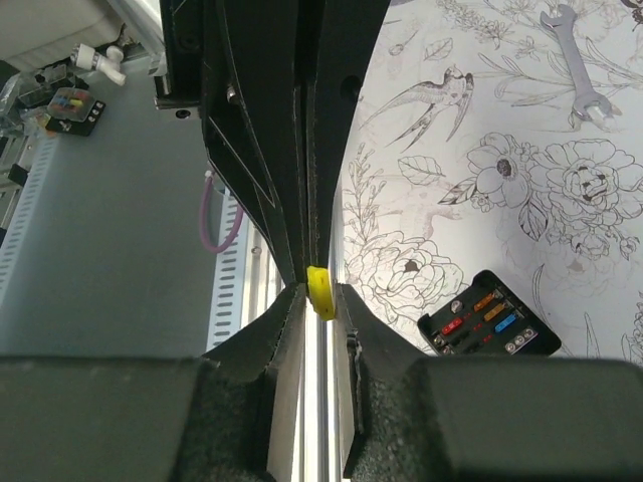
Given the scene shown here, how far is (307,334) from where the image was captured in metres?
0.42

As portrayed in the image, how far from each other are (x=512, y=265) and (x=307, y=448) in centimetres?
26.6

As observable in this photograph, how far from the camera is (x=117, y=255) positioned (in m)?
0.54

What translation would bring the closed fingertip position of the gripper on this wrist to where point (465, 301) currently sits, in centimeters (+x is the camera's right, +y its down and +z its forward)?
(13.7, 3.7, 21.9)

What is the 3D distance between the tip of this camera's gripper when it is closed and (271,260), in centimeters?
32.3

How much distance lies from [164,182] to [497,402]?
0.60 meters

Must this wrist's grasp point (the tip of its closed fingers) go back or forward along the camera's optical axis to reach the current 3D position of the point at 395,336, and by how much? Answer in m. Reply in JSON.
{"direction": "back", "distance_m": 0.056}

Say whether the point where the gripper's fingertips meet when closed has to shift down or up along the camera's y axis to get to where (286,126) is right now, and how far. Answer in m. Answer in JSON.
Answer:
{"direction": "up", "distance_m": 0.057}

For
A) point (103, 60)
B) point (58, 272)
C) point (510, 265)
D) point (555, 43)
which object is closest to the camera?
point (510, 265)

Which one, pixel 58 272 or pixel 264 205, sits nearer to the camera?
pixel 264 205

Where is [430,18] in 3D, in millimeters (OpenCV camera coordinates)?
(153, -325, 565)

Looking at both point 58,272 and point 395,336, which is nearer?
point 395,336

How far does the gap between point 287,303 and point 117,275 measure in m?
0.49

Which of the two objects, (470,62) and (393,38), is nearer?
(470,62)

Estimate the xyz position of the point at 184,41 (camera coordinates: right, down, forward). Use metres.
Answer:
(-0.046, -0.067, 0.129)

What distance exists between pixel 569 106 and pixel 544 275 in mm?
210

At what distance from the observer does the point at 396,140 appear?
0.49 metres

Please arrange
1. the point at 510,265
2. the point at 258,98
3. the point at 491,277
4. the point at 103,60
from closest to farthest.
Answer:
the point at 258,98
the point at 491,277
the point at 510,265
the point at 103,60

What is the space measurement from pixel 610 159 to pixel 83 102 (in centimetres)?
77.2

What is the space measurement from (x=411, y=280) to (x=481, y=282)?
0.07m

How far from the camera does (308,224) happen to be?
14.8 cm

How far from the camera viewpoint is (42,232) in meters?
0.60

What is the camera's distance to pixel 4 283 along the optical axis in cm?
58.1

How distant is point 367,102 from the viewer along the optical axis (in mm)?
532

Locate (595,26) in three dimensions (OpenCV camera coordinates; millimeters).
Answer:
(333, -267, 481)

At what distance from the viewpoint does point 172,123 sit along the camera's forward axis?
623 mm

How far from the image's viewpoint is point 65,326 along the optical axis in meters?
0.51
